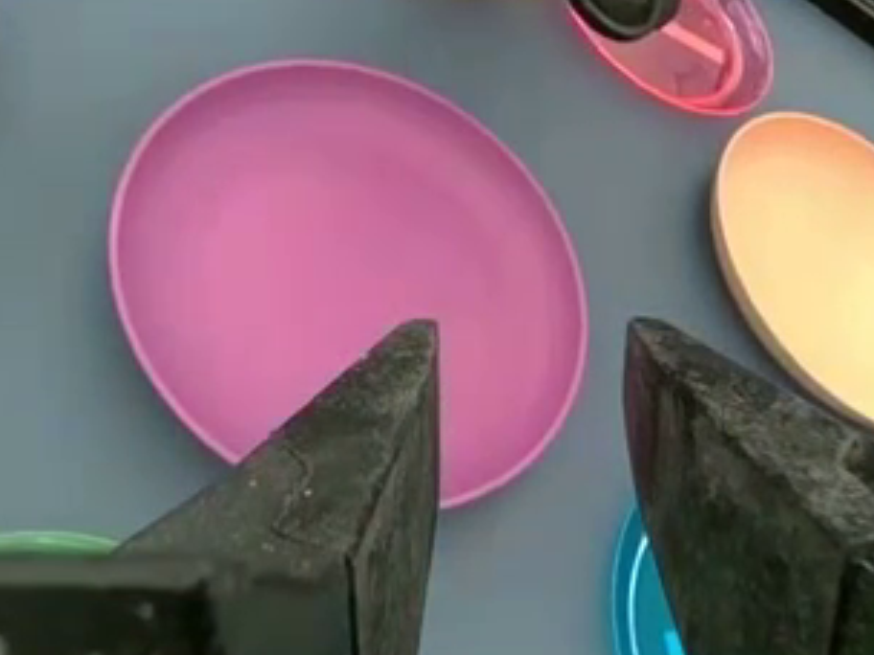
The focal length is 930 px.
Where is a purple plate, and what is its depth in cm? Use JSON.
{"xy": [352, 268], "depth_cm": 38.1}
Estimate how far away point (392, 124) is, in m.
0.42
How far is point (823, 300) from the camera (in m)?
0.51
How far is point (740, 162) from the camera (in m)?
0.52
